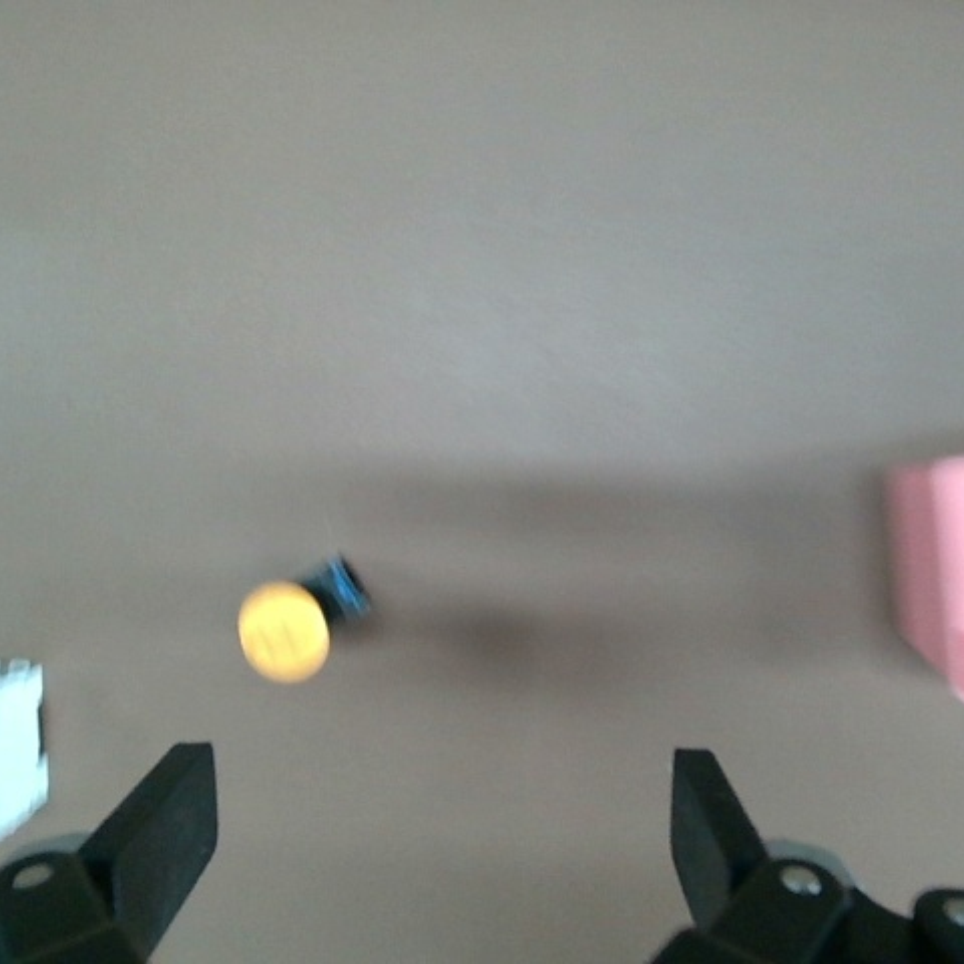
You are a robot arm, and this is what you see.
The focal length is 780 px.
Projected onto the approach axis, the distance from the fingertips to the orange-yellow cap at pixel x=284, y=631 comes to 16.5 centimetres.
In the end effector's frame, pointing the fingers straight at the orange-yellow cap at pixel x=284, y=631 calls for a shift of 8.1 centimetres to the left and 2.2 centimetres down.
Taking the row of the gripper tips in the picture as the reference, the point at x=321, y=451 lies above it.
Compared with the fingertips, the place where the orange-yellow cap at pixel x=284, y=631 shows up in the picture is higher.
